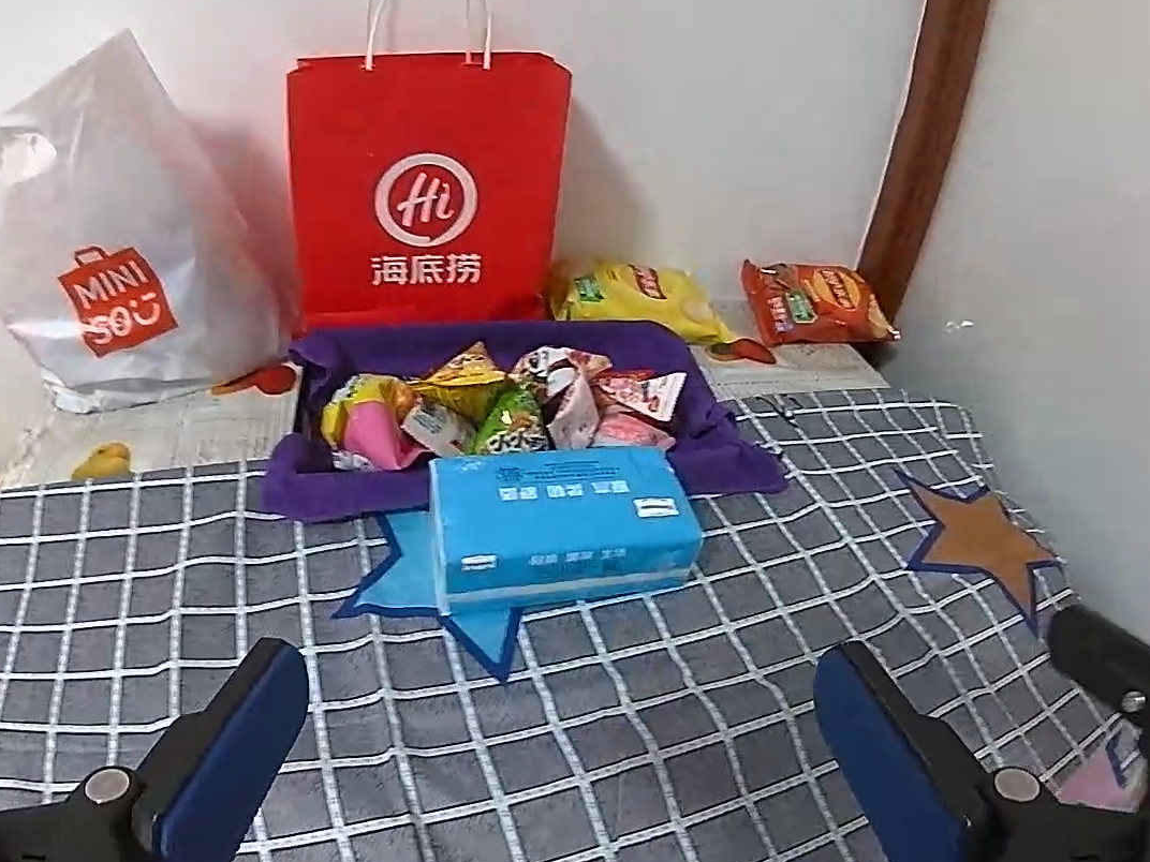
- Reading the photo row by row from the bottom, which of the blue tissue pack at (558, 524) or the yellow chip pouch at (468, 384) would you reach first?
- the blue tissue pack
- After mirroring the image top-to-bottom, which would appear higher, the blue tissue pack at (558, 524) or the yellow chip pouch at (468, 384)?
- the blue tissue pack
